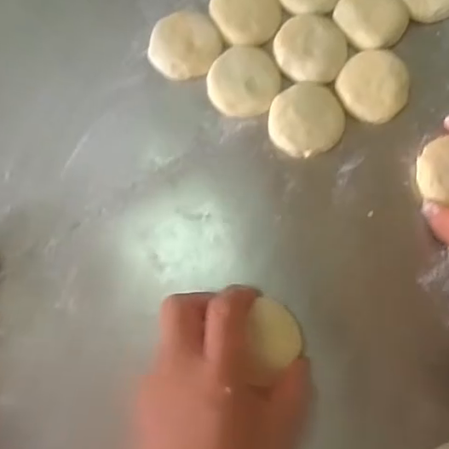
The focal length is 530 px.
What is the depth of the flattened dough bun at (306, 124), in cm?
42.3
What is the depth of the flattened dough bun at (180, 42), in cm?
44.0
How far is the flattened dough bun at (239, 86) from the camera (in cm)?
43.1
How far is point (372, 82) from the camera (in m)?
0.416
